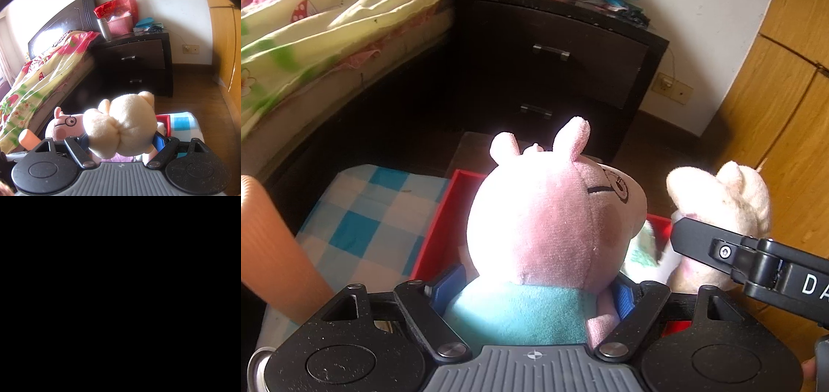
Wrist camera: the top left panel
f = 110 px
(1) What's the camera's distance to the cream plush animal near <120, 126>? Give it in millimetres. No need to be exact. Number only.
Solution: 105
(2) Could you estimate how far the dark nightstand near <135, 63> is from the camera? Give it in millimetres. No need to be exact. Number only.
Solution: 680
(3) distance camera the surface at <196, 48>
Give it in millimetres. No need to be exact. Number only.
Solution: 752
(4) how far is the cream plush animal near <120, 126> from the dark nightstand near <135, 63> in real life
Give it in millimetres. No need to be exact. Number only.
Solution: 649
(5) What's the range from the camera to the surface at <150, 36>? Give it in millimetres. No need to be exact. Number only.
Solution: 531
